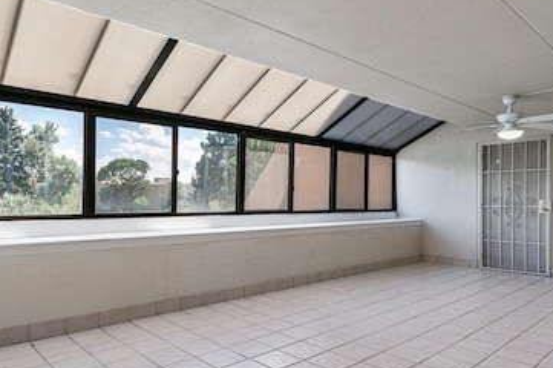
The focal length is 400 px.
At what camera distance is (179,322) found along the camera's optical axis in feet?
13.4

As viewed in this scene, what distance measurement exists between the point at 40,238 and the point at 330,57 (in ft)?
11.1

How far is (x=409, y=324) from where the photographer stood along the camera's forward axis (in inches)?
165

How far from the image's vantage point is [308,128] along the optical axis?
696cm

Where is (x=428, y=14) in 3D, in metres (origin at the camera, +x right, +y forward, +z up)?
(1.14, 3.22, 1.27)

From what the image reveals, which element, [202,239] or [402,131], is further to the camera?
[402,131]

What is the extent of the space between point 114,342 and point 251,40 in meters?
2.98

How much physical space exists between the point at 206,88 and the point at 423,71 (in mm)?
2531

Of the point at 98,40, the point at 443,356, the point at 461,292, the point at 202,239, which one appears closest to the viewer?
the point at 443,356

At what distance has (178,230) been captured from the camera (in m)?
5.10

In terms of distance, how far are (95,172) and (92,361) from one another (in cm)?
221

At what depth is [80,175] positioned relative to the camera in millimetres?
4437

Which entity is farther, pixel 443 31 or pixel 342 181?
pixel 342 181

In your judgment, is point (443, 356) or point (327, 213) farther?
point (327, 213)

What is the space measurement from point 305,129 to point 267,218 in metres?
1.71

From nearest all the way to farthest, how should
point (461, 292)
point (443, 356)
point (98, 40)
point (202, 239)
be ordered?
1. point (443, 356)
2. point (98, 40)
3. point (202, 239)
4. point (461, 292)

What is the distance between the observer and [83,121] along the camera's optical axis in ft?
14.7

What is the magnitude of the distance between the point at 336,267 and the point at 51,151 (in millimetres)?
4518

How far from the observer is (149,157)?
5048 millimetres

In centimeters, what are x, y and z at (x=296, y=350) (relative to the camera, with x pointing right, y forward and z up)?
(17, 341, -144)

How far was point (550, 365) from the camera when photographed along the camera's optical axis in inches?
125

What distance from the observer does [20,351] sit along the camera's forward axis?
320cm

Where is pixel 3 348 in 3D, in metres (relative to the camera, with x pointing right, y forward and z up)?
(-2.34, 3.26, -1.41)
